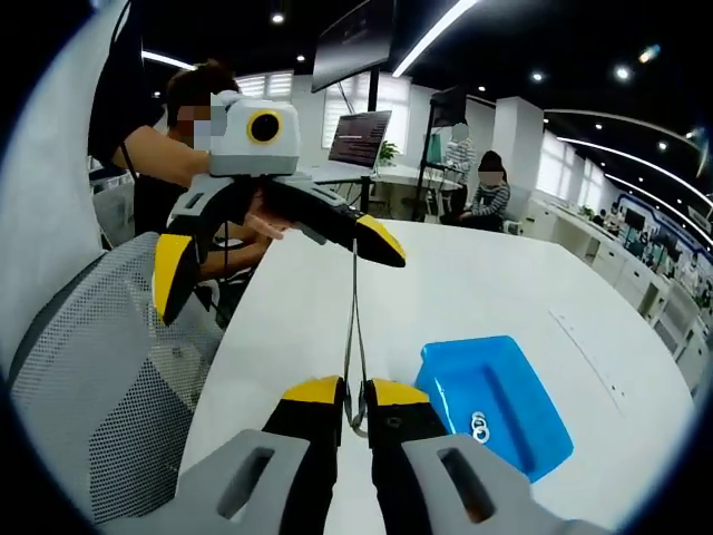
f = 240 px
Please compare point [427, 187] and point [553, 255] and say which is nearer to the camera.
Point [553, 255], by the look of it.
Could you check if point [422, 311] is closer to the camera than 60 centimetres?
yes
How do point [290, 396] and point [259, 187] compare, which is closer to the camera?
The nearer one is point [290, 396].
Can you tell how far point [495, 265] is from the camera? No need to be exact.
Somewhere near 51 centimetres.
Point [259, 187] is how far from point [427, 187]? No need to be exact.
I'd say 217 centimetres.
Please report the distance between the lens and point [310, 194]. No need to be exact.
Approximately 18 centimetres.
